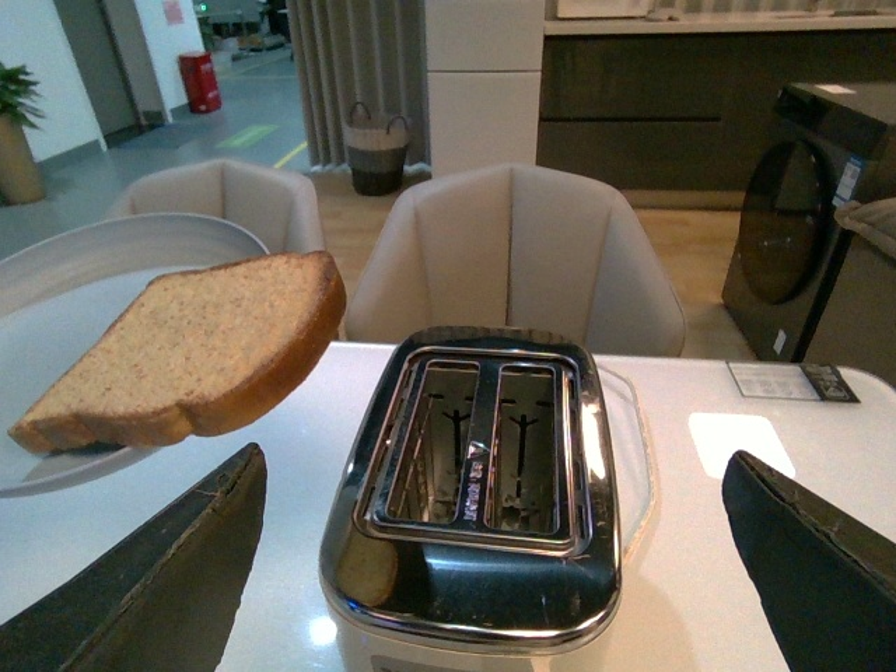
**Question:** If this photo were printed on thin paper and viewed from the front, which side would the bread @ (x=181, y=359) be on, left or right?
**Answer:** left

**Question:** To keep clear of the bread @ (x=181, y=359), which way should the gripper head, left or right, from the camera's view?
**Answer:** right

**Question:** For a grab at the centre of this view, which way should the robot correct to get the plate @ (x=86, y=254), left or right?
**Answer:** left

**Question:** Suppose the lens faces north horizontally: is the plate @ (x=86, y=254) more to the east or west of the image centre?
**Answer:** west

